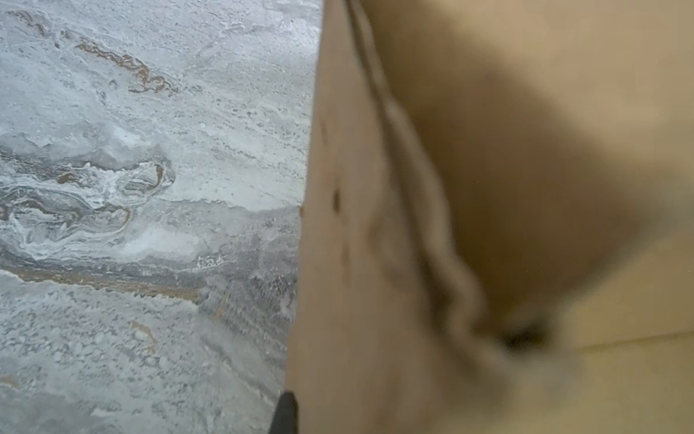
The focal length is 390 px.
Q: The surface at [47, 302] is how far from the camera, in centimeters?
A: about 16.0 cm
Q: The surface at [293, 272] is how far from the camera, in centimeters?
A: about 18.9 cm
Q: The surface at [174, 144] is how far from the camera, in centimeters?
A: about 20.5 cm
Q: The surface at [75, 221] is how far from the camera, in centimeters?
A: about 17.6 cm
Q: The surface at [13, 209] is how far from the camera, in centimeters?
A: about 17.3 cm
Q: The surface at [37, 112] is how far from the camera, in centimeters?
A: about 19.6 cm
